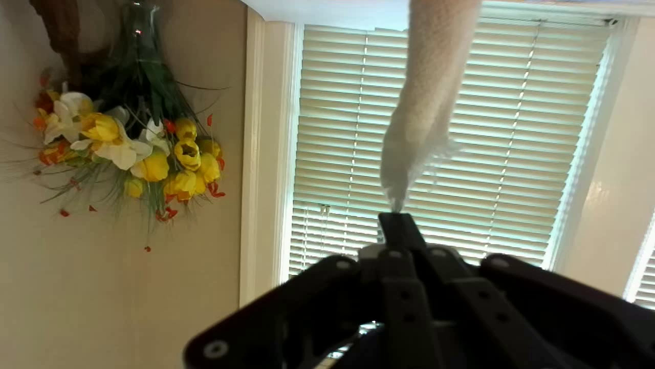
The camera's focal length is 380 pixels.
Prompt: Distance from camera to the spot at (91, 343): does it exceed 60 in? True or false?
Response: False

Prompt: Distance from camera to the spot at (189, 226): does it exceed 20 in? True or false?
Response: True

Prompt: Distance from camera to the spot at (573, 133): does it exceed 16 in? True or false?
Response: True

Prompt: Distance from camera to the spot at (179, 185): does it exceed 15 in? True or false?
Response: True

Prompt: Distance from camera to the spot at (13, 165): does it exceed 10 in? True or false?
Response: True

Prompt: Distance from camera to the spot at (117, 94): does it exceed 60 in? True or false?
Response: False

